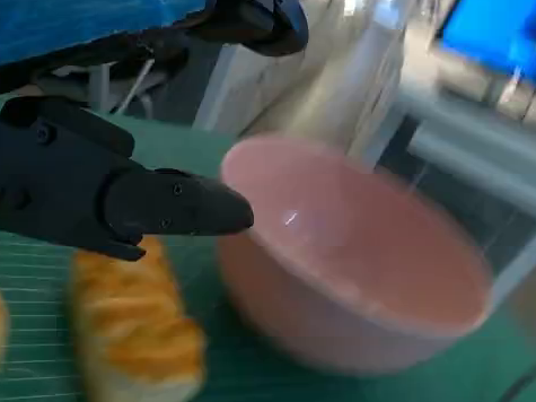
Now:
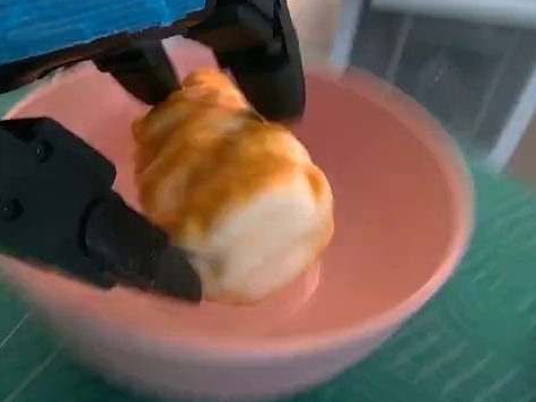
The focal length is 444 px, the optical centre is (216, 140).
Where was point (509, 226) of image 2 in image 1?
[494, 347]
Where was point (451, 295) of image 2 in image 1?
[451, 375]
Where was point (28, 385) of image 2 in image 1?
hidden
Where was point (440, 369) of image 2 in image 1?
out of view
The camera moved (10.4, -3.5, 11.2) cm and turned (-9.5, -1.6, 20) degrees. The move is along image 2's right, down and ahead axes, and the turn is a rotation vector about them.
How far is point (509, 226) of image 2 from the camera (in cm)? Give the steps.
Match in image 1: (494, 347)
Lens distortion: small
Without the rotation = (494, 347) rotated by (9.5, 1.6, -20) degrees = (540, 163)
Parallax in y = 163 - 226 = -63 px
Pixels from centre = 163 - 140 = 23 px
Depth = (focal length · move down - pixels from centre · move ahead) / parallax = (444 · (-3.5) - 23 · 11.2) / (-63) = (-1554 - 257.6) / (-63) = -1811.6 / (-63) = 28.8 cm
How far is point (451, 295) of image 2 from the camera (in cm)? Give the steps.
Match in image 1: (451, 375)
Lens distortion: small
Without the rotation = (451, 375) rotated by (9.5, 1.6, -20) degrees = (505, 202)
Parallax in y = 202 - 295 = -93 px
Pixels from centre = 202 - 140 = 62 px
Depth = (focal length · move down - pixels from centre · move ahead) / parallax = (444 · (-3.5) - 62 · 11.2) / (-93) = (-1554 - 694.4) / (-93) = -2248.4 / (-93) = 24.2 cm
